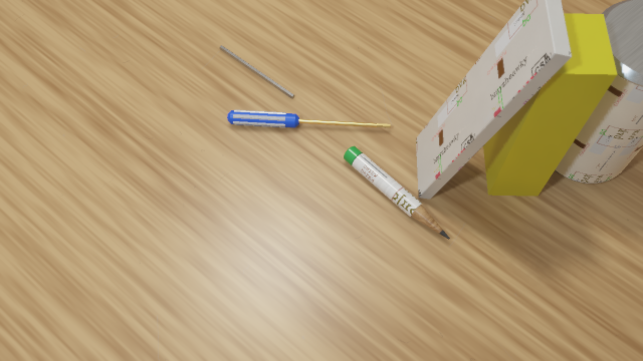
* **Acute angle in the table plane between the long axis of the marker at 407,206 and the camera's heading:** 43 degrees
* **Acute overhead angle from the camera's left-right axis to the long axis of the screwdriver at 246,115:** 4 degrees
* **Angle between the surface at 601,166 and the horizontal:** 90 degrees
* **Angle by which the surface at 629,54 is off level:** 0 degrees
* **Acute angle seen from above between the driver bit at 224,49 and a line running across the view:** 40 degrees
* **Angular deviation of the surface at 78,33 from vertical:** 90 degrees
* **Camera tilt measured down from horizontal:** 63 degrees
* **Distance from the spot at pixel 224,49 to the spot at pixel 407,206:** 20cm
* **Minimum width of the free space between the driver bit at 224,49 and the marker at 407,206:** 7cm
